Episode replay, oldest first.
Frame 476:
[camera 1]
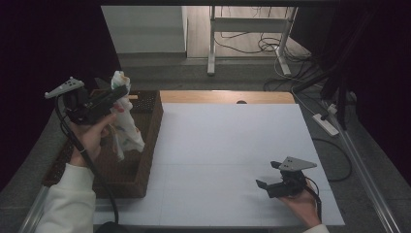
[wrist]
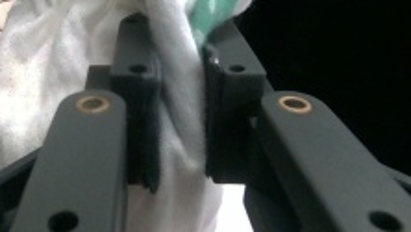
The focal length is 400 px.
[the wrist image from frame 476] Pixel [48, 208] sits 5.3 centimetres from the camera.
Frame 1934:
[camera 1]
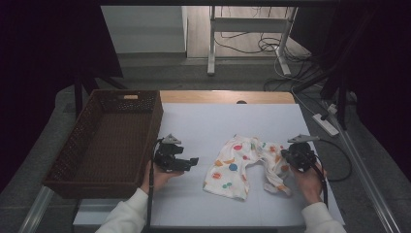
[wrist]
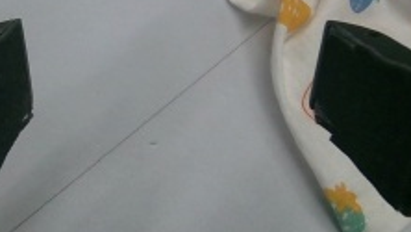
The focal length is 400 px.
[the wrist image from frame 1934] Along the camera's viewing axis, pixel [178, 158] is 15.6 centimetres out.
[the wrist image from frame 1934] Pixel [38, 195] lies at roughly 13.1 centimetres from the camera.
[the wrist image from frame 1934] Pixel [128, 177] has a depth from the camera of 14.6 centimetres.
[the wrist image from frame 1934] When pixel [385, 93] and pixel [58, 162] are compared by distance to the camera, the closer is pixel [385, 93].
